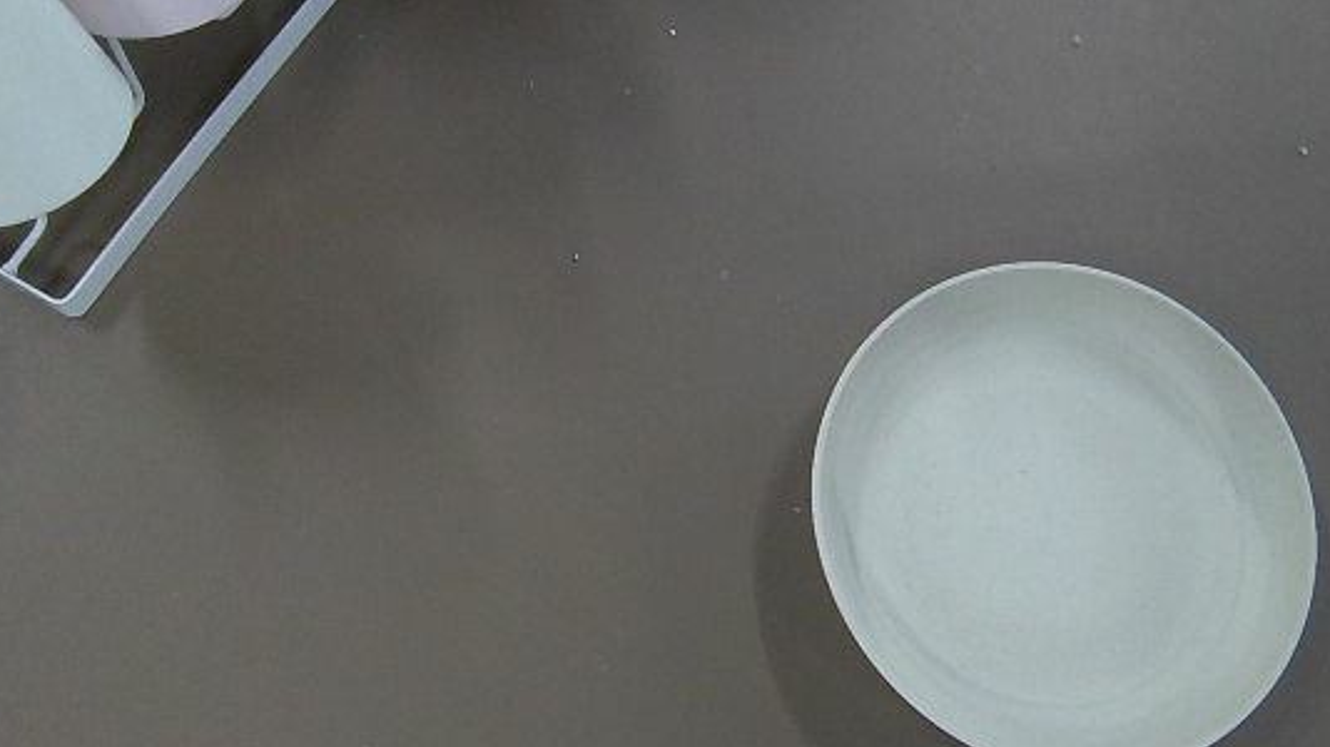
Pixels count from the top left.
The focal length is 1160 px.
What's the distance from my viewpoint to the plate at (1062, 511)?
46.0 centimetres
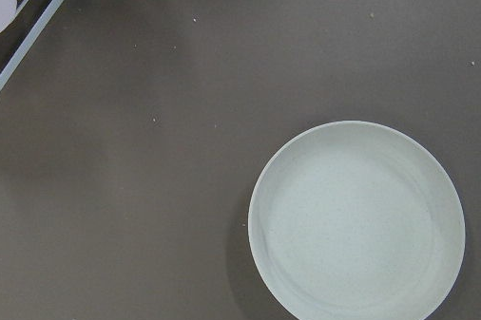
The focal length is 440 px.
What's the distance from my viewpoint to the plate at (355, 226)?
42.2 centimetres
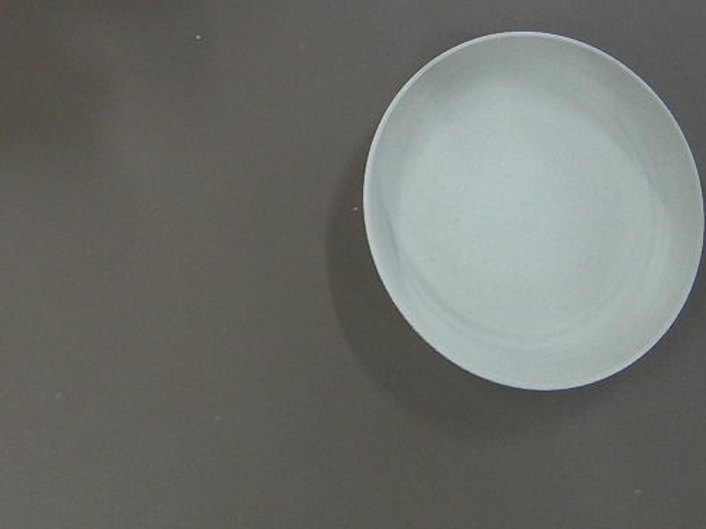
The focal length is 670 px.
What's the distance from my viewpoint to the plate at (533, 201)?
39.4 centimetres
